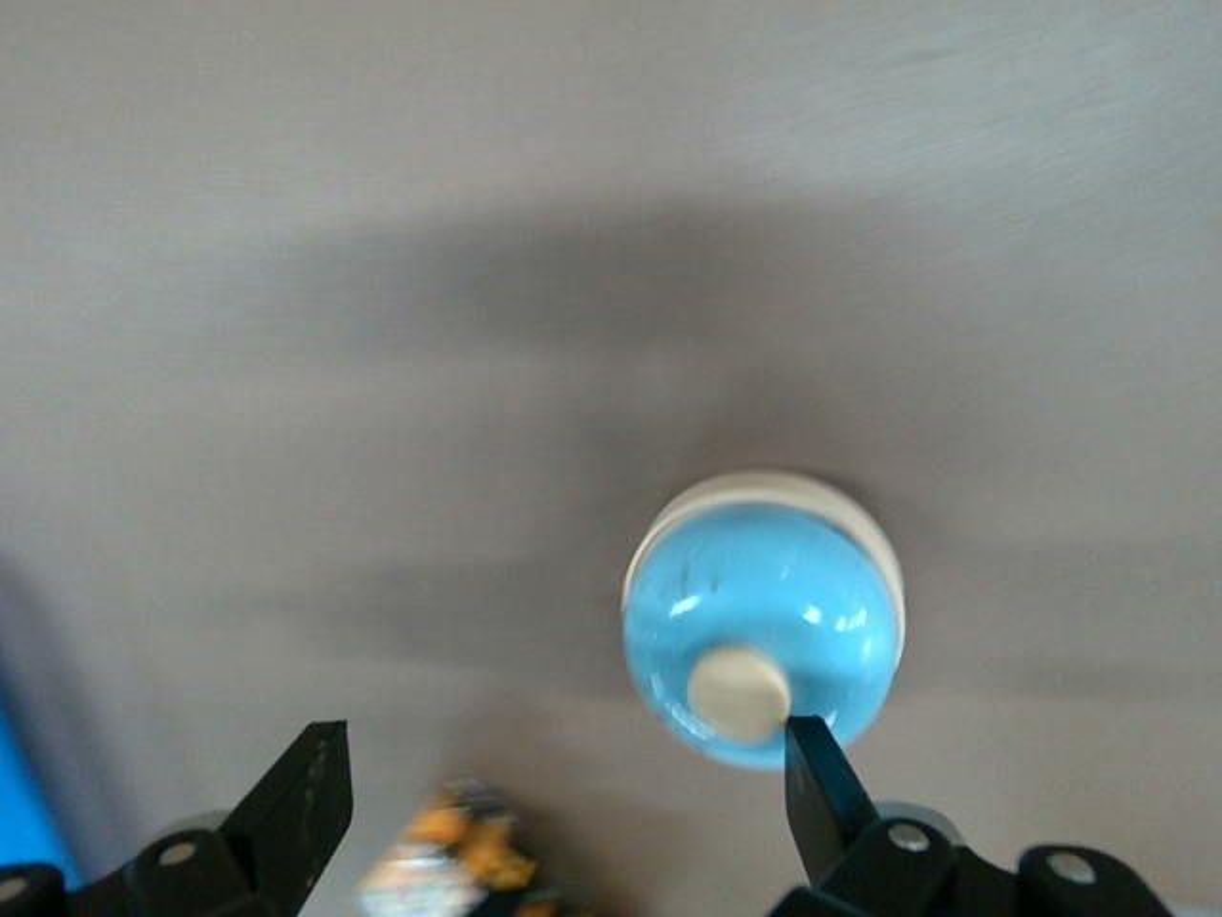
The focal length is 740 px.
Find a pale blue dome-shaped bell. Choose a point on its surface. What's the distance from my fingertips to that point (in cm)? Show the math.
Where the fingertips would meet: pixel (566, 730), depth ≈ 16.4 cm
Pale blue dome-shaped bell: pixel (760, 587), depth ≈ 14.6 cm
Ahead = object depth - fingertip depth = 14.6 - 16.4 = -1.8 cm
Right of the fingertips ≈ 4.0 cm
Down from the fingertips ≈ -3.5 cm
Total distance = √(ahead² + right² + down²) = √((-1.8)² + 4.0² + (-3.5)²) = 5.6 cm
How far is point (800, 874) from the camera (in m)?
0.206
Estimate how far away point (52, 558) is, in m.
0.237
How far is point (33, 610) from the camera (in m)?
0.247
